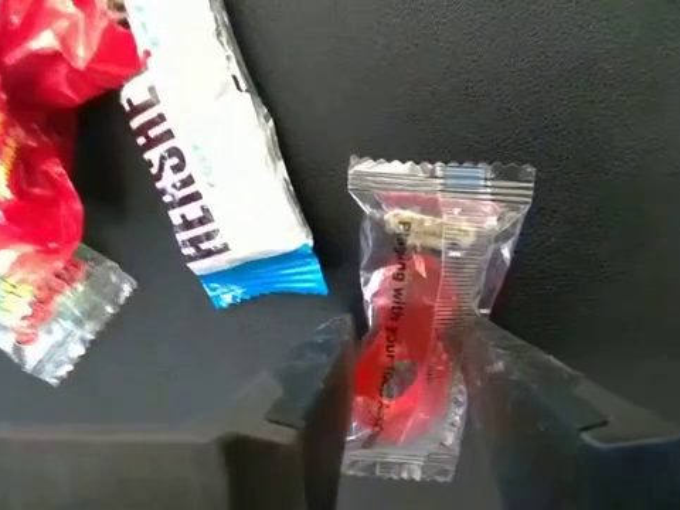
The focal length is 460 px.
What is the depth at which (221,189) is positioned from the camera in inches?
3.48

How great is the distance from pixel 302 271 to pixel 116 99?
0.170ft

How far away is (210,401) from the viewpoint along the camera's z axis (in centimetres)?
11.4

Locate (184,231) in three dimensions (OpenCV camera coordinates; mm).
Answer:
(-31, -5, 94)

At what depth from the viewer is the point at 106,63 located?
0.09m

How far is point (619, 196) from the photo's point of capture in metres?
0.08

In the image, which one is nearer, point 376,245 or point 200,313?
point 376,245

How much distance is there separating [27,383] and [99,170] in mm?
66

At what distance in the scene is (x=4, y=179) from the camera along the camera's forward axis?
0.09 metres

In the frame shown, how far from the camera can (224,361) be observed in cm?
10.9

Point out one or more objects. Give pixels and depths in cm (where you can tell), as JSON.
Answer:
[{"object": "blue-and-white bar", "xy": [210, 169], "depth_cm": 8.7}, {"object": "clear-wrapped red candy", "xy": [431, 284]}]

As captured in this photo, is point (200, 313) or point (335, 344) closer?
point (335, 344)

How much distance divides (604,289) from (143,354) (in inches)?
4.08

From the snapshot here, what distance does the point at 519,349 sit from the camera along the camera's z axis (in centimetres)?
8.2

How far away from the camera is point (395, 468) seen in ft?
0.32

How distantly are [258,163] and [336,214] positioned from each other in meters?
0.02

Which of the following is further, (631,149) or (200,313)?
(200,313)

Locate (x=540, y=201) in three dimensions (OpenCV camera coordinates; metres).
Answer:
(0.036, -0.010, 0.080)
